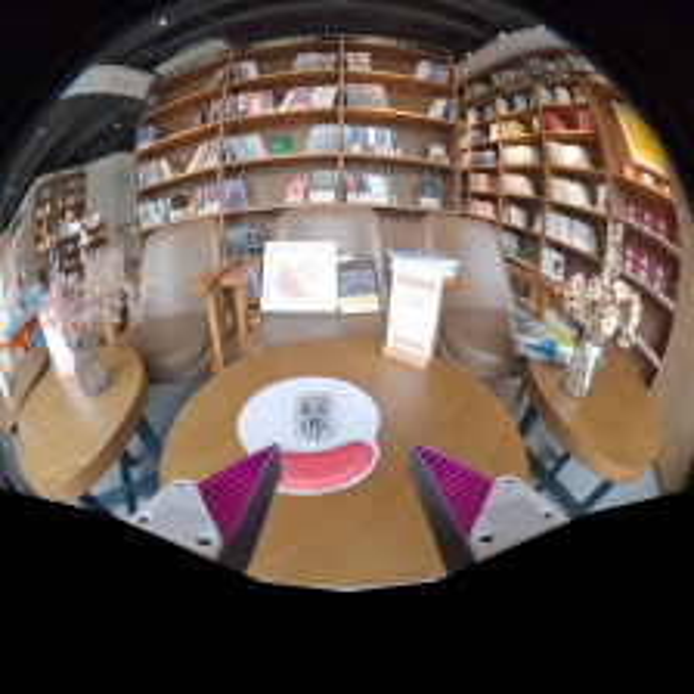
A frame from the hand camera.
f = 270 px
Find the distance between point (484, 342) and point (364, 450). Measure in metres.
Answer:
0.706 metres.
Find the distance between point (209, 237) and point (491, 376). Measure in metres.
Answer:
1.271 metres.
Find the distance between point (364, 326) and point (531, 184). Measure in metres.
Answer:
2.610 metres.
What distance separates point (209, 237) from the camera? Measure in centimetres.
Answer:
103.3 centimetres.
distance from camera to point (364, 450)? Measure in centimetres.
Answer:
36.5 centimetres.
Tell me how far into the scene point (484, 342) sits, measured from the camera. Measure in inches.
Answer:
34.4 inches.
